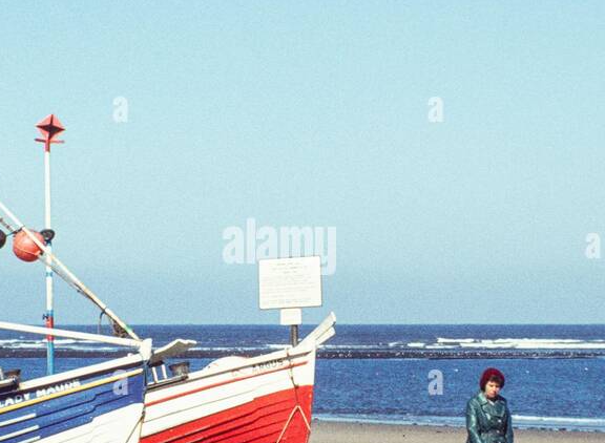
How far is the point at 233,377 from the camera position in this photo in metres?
17.3

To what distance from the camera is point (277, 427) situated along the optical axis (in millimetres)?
17930

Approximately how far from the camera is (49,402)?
15.7 metres

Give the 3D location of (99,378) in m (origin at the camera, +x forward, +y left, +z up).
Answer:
(15.75, 1.95, -1.51)

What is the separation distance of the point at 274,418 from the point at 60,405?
3.02m

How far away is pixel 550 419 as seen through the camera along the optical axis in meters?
58.2

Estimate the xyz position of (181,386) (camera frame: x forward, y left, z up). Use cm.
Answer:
(1686, 125, -170)

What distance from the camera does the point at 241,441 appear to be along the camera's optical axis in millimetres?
17576

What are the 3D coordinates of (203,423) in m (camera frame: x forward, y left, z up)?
(17.13, 1.04, -2.11)

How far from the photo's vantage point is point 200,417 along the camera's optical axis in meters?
17.1

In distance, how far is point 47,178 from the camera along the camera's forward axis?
18408mm

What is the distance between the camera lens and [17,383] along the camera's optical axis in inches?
626

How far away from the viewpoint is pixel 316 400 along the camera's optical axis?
2792 inches
